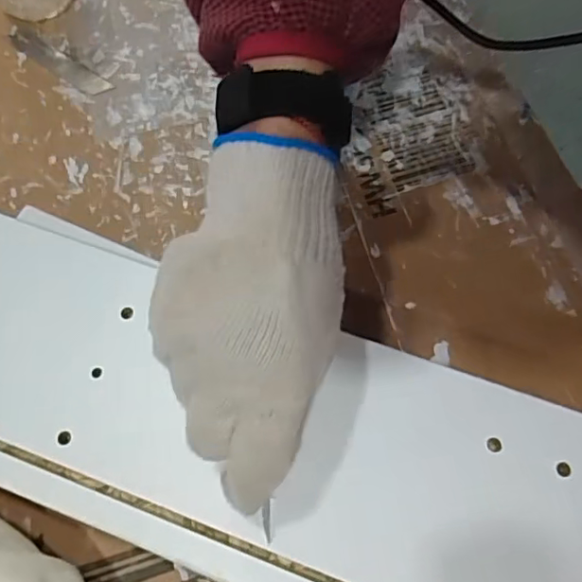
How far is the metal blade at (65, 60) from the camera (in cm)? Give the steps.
Endpoints: (11, 28), (105, 93)
Real span ~ 8.7 cm
Span in pixels = sqrt((105 - 11)**2 + (93 - 28)**2) = 114 px
Focal length ~ 550 px
Depth = focal length * real span / span in pixels = 550 * 8.7 / 114 = 42.0 cm
